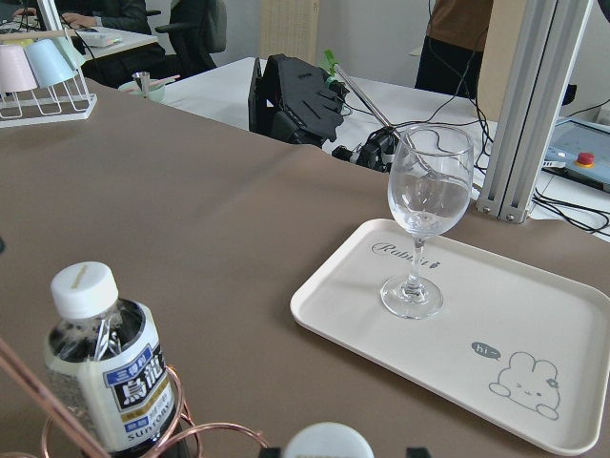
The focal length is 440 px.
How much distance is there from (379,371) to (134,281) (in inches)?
12.49

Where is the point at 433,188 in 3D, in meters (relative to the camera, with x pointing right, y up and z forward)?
(0.112, 0.035, 0.389)

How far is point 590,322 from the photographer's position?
1.539 feet

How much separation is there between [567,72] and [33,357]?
0.652 meters

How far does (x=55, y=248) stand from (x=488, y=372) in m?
0.561

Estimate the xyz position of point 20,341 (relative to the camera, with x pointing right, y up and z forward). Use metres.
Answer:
(-0.309, -0.123, 0.475)

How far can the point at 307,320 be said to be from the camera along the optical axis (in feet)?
1.588

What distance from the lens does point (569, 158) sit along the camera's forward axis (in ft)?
3.005

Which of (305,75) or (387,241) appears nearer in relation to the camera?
(387,241)

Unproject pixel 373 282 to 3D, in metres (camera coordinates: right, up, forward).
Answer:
(0.080, -0.066, 0.529)

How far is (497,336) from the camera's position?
0.459 metres

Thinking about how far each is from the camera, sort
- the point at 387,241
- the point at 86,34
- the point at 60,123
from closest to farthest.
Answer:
the point at 387,241
the point at 60,123
the point at 86,34

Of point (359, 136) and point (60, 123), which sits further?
point (359, 136)

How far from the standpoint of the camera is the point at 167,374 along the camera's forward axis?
0.919 ft

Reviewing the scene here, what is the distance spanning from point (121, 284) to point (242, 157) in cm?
34.9

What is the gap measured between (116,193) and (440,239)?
0.512 m

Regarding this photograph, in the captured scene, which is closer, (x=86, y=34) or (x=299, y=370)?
(x=299, y=370)

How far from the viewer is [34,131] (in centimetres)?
93.9

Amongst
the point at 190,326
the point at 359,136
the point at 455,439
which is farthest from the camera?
the point at 359,136

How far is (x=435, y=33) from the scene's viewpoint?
1.459m

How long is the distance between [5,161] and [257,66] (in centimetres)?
59.7

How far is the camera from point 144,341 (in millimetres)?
250

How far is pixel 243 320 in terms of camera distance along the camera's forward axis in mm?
490
